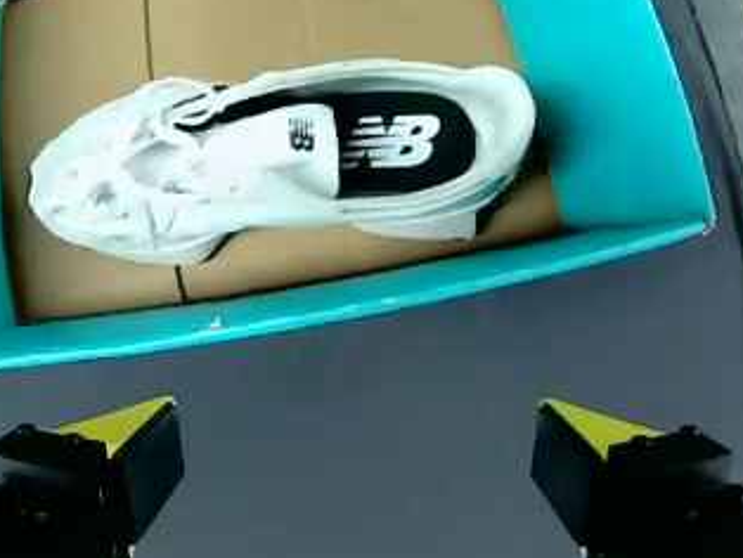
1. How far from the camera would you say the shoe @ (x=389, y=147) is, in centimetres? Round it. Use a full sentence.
The camera sees the shoe @ (x=389, y=147) at a depth of 27 centimetres.
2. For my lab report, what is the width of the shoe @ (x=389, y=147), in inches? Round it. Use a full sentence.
The true width of the shoe @ (x=389, y=147) is 3 inches.
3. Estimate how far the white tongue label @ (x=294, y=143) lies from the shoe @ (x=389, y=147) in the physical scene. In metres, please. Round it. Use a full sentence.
The actual distance between the shoe @ (x=389, y=147) and the white tongue label @ (x=294, y=143) is close to 0.06 metres.
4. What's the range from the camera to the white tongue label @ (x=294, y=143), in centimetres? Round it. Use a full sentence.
The white tongue label @ (x=294, y=143) appears at a camera distance of 23 centimetres.
